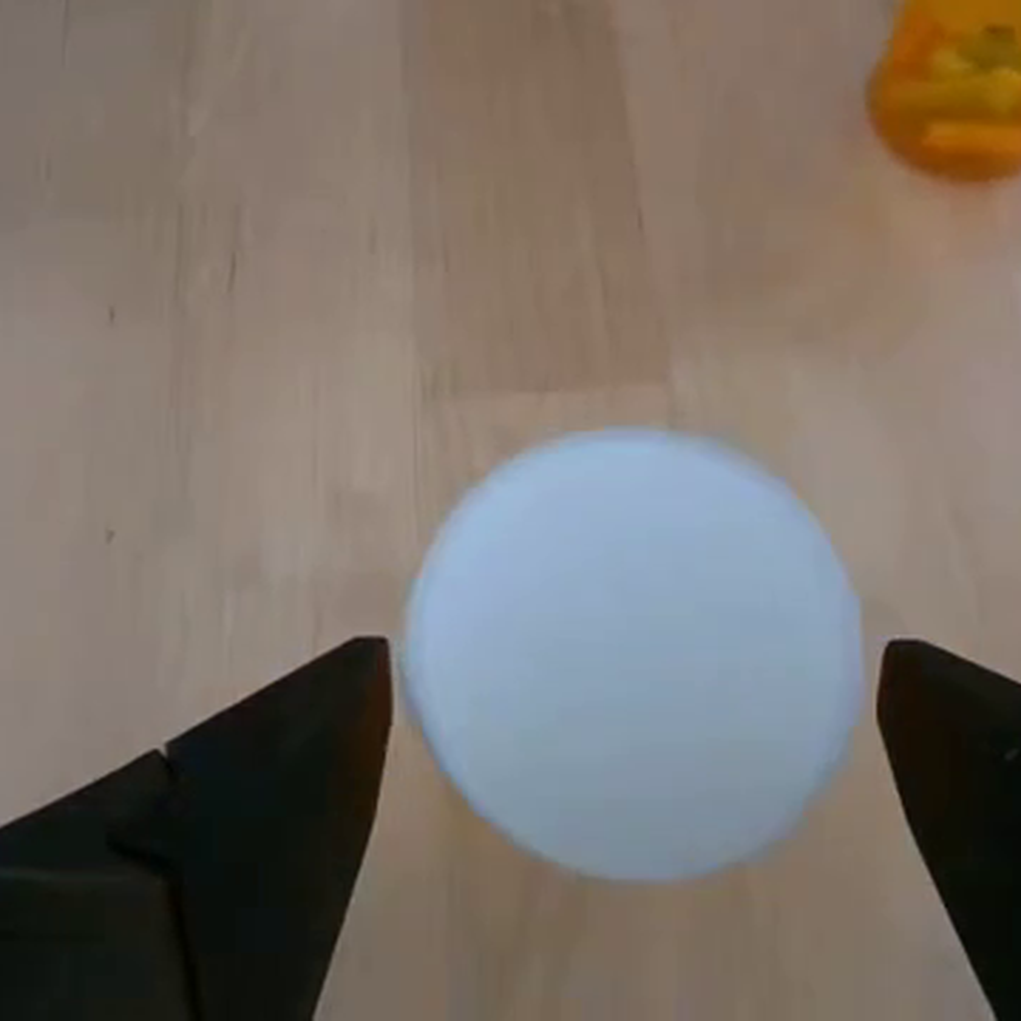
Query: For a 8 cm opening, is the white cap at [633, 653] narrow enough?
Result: Yes
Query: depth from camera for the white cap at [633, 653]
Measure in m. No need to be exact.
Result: The camera is 0.09 m from the white cap at [633, 653].
